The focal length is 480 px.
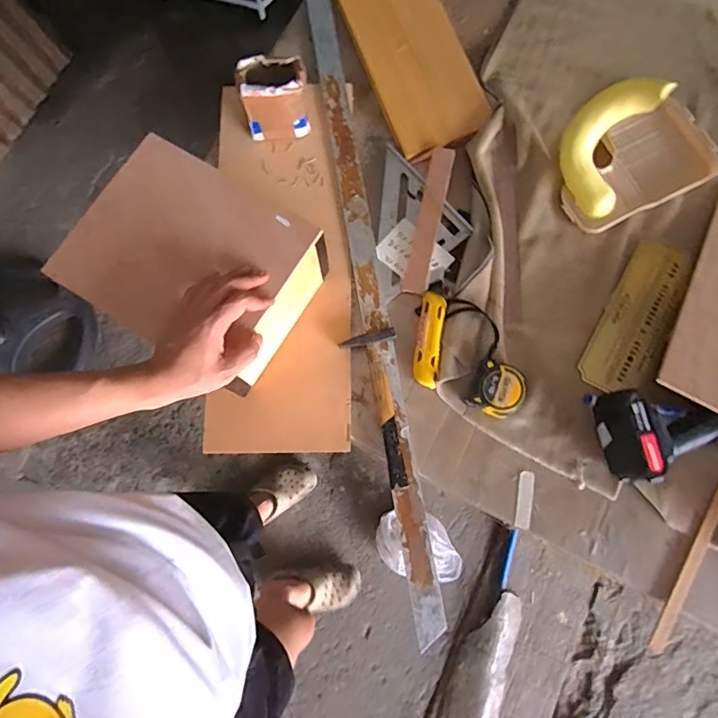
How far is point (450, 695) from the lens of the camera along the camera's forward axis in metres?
1.236

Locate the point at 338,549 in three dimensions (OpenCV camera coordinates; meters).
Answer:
(-0.057, 0.531, 1.325)

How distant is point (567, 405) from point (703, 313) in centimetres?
20.0

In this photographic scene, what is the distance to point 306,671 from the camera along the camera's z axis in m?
1.257

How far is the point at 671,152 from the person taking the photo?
0.698 metres

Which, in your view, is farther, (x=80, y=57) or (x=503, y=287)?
(x=80, y=57)

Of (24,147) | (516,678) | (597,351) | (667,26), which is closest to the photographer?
(597,351)

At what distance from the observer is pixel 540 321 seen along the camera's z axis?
26.01 inches

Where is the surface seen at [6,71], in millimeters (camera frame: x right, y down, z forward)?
(-1085, -885, 1463)

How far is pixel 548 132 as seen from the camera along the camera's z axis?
2.340 ft

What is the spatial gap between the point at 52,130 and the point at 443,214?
154.6 cm

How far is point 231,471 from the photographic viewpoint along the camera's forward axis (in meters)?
1.326

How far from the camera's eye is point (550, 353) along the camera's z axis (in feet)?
2.145

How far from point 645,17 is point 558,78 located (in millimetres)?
159

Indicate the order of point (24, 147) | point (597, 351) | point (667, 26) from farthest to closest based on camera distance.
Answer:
1. point (24, 147)
2. point (667, 26)
3. point (597, 351)

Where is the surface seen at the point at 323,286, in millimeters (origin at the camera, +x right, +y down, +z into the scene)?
(-50, -101, 664)

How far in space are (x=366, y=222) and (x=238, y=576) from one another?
0.483 metres

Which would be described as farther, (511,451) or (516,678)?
(516,678)

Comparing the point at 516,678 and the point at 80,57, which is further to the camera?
the point at 80,57

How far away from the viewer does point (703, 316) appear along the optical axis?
0.602m

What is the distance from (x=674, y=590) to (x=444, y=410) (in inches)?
13.71

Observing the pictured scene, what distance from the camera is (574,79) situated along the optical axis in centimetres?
73.6

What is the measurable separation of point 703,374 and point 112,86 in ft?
6.296
